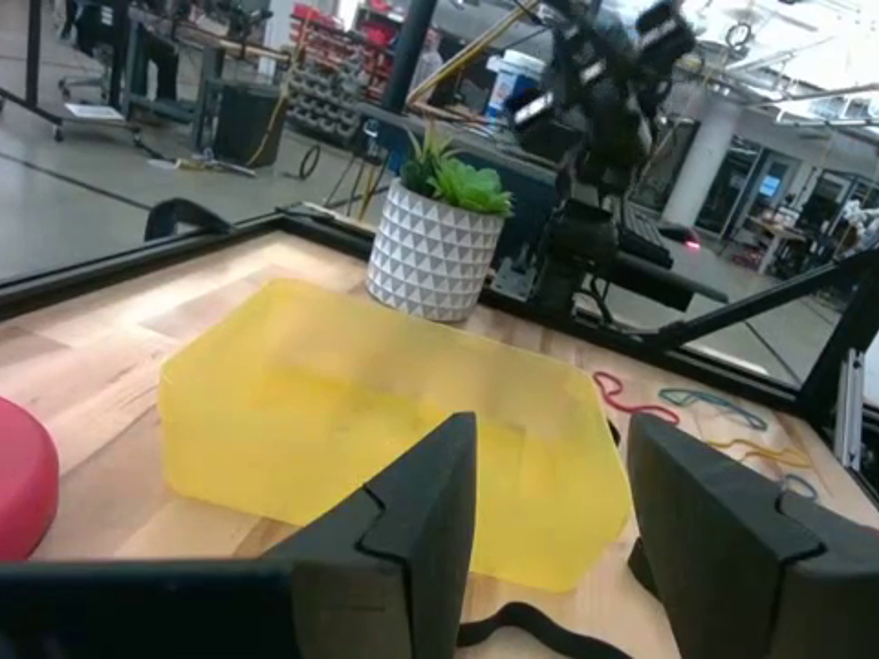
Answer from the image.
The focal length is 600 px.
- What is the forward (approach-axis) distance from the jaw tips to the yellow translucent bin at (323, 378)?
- Approximately 0.233 meters.
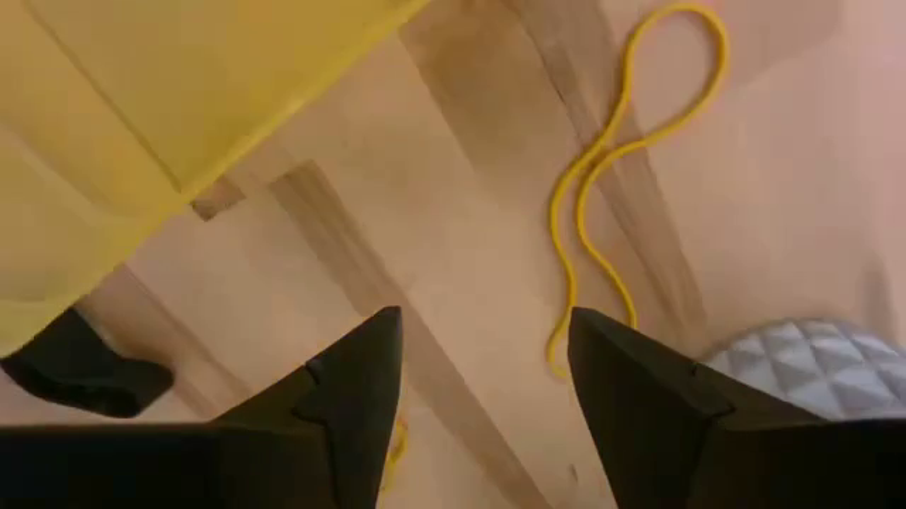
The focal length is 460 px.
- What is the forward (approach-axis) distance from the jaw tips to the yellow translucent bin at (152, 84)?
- Approximately 0.052 meters.
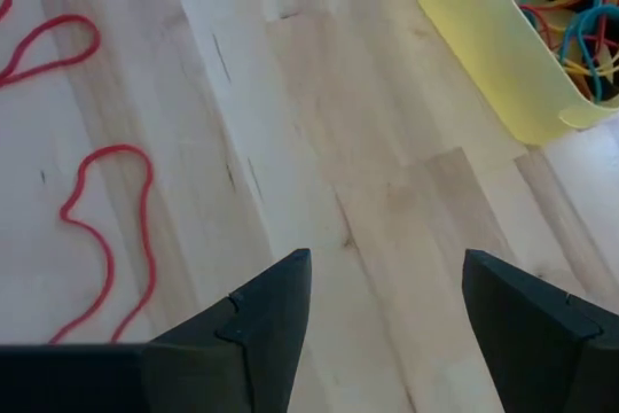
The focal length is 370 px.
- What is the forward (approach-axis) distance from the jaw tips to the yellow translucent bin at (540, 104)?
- Approximately 0.122 meters.
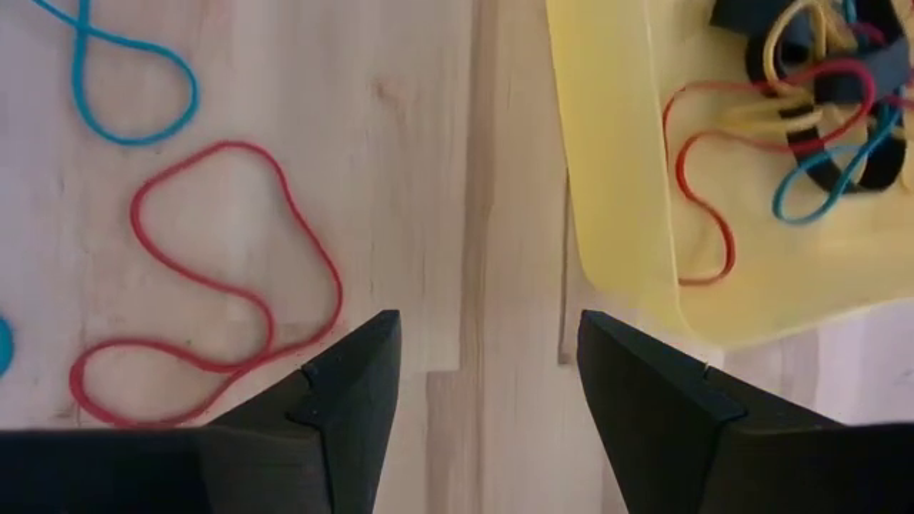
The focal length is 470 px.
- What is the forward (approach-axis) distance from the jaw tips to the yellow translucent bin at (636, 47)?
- Approximately 0.053 meters.
